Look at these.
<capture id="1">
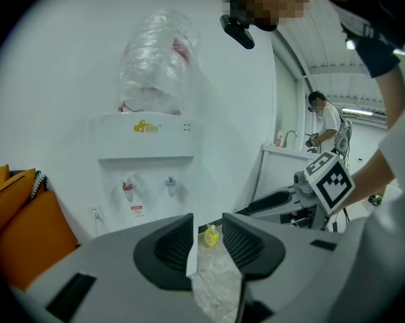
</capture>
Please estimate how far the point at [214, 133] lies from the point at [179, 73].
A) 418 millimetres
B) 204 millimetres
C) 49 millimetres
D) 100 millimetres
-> A) 418 millimetres
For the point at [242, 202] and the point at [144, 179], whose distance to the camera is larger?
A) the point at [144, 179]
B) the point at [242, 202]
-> B) the point at [242, 202]
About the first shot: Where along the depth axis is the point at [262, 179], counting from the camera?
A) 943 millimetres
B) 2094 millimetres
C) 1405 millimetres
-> A) 943 millimetres
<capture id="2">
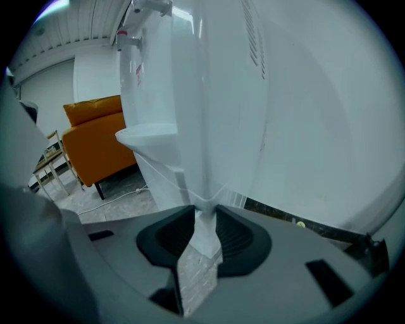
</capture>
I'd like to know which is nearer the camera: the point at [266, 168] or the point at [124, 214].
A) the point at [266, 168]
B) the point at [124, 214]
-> A) the point at [266, 168]
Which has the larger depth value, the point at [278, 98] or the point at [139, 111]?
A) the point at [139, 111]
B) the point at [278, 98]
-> B) the point at [278, 98]
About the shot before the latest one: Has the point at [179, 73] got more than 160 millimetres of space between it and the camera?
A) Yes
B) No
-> A) Yes
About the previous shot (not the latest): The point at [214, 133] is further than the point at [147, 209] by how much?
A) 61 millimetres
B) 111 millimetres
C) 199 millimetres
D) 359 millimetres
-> D) 359 millimetres
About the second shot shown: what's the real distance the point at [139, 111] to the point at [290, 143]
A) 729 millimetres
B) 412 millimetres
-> B) 412 millimetres
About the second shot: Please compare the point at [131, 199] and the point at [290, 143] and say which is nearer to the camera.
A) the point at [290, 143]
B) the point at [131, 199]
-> A) the point at [290, 143]
